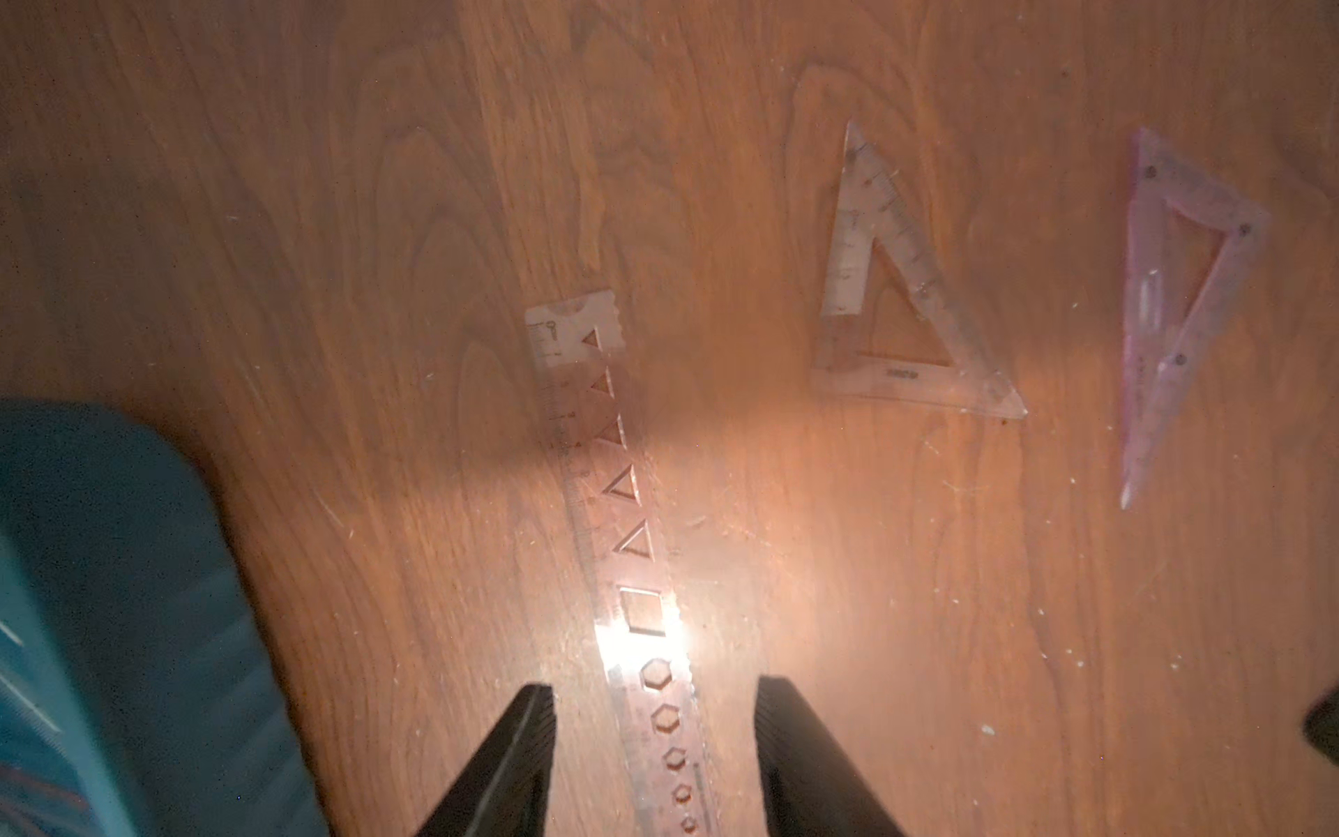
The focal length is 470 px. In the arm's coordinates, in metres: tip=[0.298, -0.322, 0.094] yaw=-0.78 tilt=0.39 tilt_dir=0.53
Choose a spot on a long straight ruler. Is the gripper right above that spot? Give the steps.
Long straight ruler: at (623, 550)
Spot straight below the gripper: (639, 547)
Gap right in the picture ≈ -0.006 m
Gap up in the picture ≈ -0.001 m
Picture right, in the arm's axes = (cos(yaw), sin(yaw)) = (cos(-0.78), sin(-0.78)) = (0.711, -0.703)
Picture up, in the arm's axes = (-sin(yaw), cos(yaw)) = (0.703, 0.711)
Move = gap right × picture right + gap up × picture up = -0.006 × (0.711, -0.703) + (-0.001) × (0.703, 0.711) = (-0.005, 0.004) m
New position = tip + move = (0.298, -0.322) + (-0.005, 0.004) = (0.293, -0.318) m
Distance to move = √((-0.005)² + 0.004²) = 0.006 m
Lined up (within 0.02 m)? 0.006 < 0.02, so yes
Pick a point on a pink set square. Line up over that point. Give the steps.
Pink set square: at (1146, 291)
Spot straight below the gripper: (639, 547)
Gap right in the picture ≈ 0.193 m
Gap up in the picture ≈ 0.089 m
Picture right, in the arm's axes = (cos(yaw), sin(yaw)) = (cos(-0.78), sin(-0.78)) = (0.711, -0.703)
Picture up, in the arm's axes = (-sin(yaw), cos(yaw)) = (0.703, 0.711)
Move = gap right × picture right + gap up × picture up = 0.193 × (0.711, -0.703) + 0.089 × (0.703, 0.711) = (0.200, -0.072) m
New position = tip + move = (0.298, -0.322) + (0.200, -0.072) = (0.498, -0.394) m
Distance to move = √(0.200² + (-0.072)²) = 0.213 m
Lined up before moving (within 0.02 m)? 0.213 ≥ 0.02, so no
